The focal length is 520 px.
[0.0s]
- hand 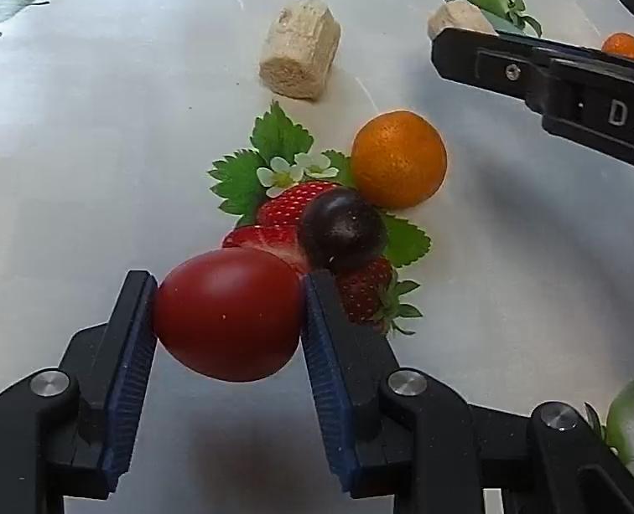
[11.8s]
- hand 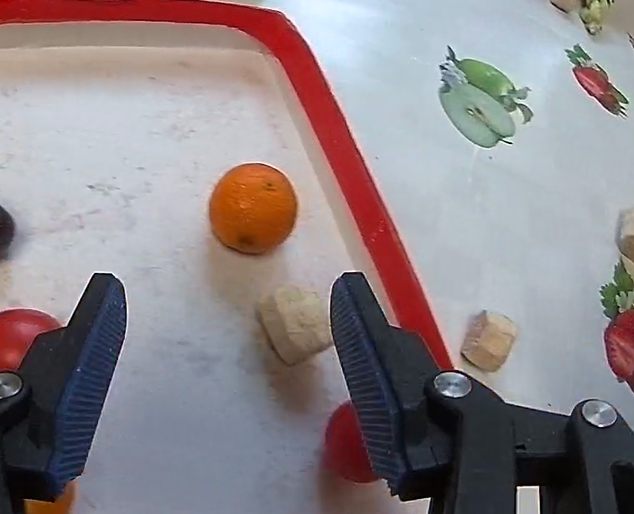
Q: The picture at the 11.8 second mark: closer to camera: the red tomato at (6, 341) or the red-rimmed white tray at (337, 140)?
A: The red tomato is closer.
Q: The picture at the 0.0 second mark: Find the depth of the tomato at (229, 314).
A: Roughly 4 inches from the viewpoint.
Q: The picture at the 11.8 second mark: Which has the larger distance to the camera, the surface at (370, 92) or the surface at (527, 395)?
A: I'd go with the surface at (370, 92).
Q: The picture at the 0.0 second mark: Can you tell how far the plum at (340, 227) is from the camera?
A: Around 6 inches.
